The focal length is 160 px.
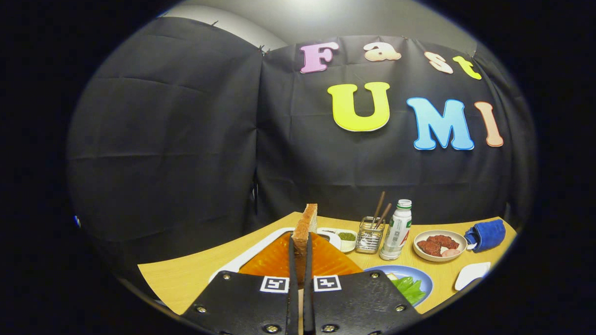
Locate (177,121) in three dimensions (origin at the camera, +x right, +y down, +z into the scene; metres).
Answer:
(-0.575, -0.253, 0.580)

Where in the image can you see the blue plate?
(422, 277)

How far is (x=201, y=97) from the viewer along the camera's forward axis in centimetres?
66.2

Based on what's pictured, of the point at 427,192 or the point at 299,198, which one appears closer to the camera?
the point at 427,192

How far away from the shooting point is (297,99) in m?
0.887

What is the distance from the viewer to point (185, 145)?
634 mm

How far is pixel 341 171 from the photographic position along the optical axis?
75.6 cm

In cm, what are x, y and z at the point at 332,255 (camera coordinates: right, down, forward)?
(2.3, 6.9, 9.3)

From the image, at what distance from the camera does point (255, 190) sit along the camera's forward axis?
41.27 inches

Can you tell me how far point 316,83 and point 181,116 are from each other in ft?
2.546

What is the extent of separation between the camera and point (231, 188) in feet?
2.890

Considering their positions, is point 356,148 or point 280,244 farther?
point 356,148

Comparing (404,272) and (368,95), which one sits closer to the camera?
(404,272)

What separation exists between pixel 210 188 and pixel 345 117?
82.2 cm

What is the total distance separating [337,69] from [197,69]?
82.1 cm

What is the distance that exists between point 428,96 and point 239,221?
1.375 metres

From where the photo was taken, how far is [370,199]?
685 mm

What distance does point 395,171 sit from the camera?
2.090 feet
